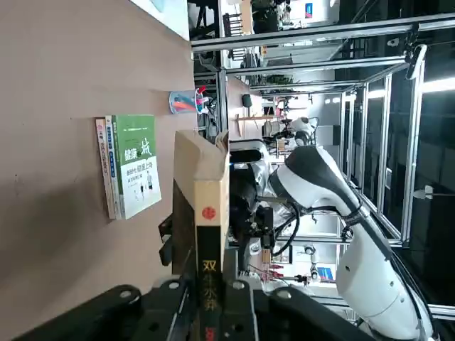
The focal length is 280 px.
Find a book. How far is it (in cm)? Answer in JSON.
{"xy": [100, 123], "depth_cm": 59.6}
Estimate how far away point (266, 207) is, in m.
0.395
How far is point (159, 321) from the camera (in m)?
0.080
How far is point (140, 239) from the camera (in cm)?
77.1
